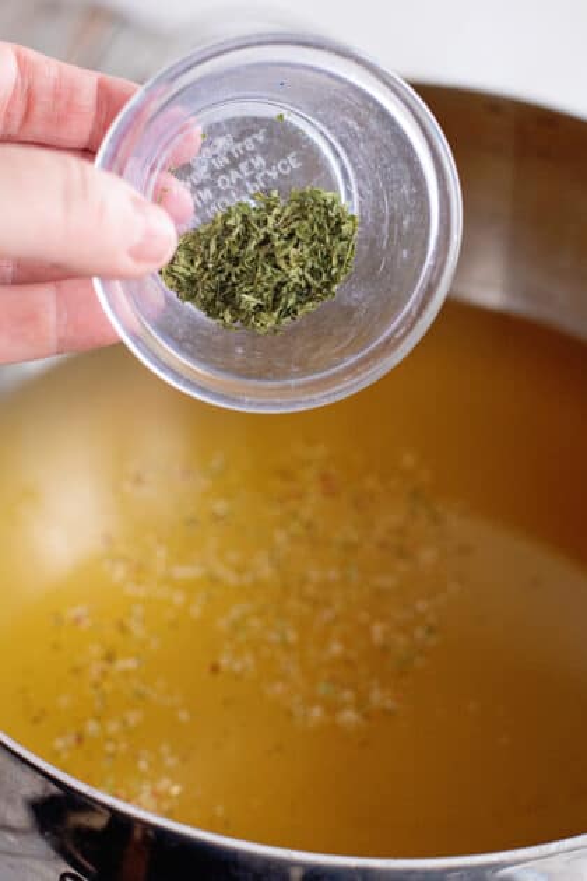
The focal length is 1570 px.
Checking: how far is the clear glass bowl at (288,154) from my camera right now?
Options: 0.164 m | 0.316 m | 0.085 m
0.316 m
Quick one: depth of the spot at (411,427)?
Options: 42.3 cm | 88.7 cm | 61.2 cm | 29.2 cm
42.3 cm
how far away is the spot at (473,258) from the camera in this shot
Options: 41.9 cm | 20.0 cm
41.9 cm
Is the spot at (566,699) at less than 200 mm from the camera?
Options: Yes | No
No
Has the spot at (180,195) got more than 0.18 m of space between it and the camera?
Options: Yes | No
Yes
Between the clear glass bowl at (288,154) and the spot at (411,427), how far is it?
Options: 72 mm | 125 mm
125 mm
